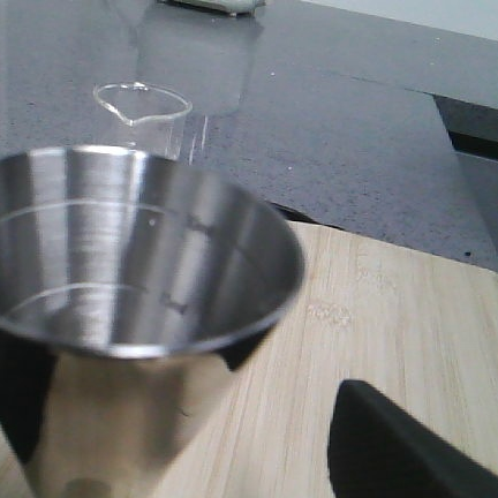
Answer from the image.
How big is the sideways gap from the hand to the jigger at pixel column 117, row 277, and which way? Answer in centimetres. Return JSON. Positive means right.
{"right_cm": -0.9}
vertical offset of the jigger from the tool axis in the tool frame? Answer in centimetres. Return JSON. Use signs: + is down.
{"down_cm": -3.1}
